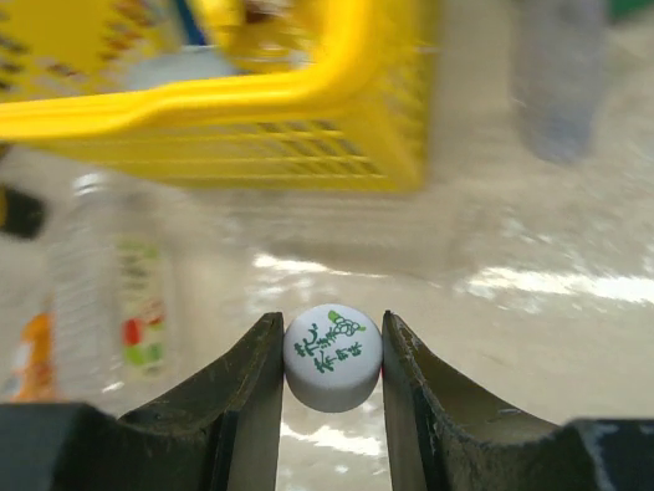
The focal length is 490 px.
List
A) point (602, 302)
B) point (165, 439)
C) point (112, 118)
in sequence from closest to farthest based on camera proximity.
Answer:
1. point (165, 439)
2. point (112, 118)
3. point (602, 302)

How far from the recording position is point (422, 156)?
0.37 metres

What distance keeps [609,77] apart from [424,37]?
0.14 meters

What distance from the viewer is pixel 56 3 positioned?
0.38 m

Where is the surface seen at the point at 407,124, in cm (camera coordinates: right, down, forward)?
(5.0, -7.4, 30.5)

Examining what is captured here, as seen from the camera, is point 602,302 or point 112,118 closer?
point 112,118

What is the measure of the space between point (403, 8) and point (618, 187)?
20.3 cm

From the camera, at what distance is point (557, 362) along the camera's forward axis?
0.34 meters

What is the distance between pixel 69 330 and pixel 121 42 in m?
0.26

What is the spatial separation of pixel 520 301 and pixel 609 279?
0.06 m

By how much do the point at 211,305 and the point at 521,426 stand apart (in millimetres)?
446

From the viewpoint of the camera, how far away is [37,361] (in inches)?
18.46

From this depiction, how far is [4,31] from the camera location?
35.3 centimetres

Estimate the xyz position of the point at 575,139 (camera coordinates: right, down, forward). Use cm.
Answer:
(17.4, -7.4, 34.1)

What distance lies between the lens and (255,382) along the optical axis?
3.62 inches

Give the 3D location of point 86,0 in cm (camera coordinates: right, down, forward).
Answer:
(-19.5, -19.8, 40.5)

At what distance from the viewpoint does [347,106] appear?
0.628 ft

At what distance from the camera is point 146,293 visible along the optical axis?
45.7 centimetres

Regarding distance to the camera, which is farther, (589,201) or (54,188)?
(54,188)

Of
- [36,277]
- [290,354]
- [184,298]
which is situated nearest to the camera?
[290,354]

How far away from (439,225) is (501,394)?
0.450ft

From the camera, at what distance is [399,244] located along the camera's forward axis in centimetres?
40.2

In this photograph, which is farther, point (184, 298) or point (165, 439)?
point (184, 298)
